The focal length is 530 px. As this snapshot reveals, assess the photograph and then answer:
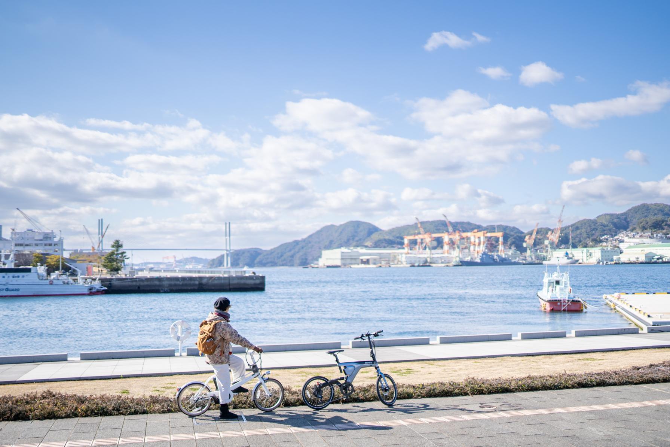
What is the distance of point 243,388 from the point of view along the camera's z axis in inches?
301

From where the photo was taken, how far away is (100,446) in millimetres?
6309

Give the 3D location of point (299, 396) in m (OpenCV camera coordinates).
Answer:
(-0.57, 2.79, 8.48)

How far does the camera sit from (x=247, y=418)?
7.61 metres

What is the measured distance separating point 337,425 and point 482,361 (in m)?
7.48

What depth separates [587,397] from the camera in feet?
28.8

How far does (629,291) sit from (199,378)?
70.7 m

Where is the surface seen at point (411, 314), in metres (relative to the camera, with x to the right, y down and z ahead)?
(6.52, 7.72, 44.72)

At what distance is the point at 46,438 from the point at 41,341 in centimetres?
2758

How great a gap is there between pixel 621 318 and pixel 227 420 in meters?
38.5

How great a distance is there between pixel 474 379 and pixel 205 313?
1712 inches

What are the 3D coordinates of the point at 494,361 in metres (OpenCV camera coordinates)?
(4.13, 3.56, 13.59)

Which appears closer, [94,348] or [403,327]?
[94,348]

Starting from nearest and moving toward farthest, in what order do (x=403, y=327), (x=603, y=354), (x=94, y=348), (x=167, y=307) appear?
1. (x=603, y=354)
2. (x=94, y=348)
3. (x=403, y=327)
4. (x=167, y=307)

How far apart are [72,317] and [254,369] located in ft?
147

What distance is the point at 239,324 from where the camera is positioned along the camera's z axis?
37812 millimetres

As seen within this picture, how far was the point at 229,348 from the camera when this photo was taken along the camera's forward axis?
24.4ft

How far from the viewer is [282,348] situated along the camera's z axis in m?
15.5

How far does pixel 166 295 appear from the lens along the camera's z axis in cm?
7719

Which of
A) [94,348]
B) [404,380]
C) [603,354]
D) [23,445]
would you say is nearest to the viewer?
[23,445]

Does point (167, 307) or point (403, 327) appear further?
point (167, 307)

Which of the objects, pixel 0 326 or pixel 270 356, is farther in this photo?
pixel 0 326

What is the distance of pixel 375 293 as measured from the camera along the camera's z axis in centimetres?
7488
